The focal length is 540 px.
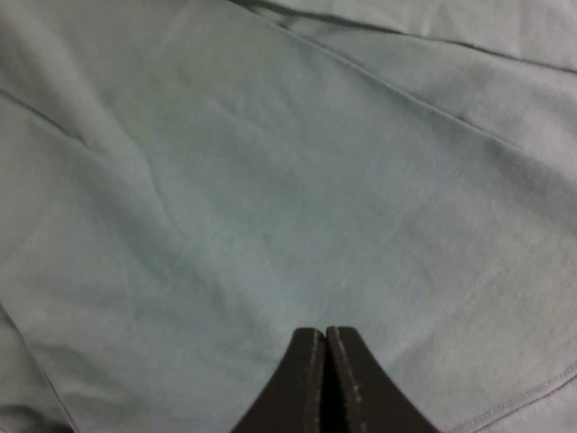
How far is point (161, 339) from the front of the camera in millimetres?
239

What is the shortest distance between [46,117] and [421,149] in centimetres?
17.4

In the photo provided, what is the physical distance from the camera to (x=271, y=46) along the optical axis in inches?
10.19

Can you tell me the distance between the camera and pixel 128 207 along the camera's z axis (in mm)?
249

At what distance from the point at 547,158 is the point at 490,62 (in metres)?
0.051

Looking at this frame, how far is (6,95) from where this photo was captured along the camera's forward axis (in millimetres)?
264

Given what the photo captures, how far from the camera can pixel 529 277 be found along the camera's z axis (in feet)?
0.743

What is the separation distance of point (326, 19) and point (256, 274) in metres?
0.125

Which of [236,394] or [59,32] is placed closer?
[236,394]

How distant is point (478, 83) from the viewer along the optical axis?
24.9cm

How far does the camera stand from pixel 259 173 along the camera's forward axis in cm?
24.7

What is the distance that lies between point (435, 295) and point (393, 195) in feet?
0.155

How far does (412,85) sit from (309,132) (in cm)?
5.2

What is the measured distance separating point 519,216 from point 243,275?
0.403ft

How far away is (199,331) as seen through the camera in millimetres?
238

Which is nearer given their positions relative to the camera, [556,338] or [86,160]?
[556,338]

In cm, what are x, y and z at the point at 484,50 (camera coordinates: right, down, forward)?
(9.1, -7.7, 25.3)

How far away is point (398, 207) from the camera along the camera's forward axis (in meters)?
0.239

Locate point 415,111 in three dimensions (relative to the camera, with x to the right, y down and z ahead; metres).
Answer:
(0.058, -0.048, 0.248)

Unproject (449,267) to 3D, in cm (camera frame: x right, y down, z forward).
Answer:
(6.9, 2.2, 23.1)
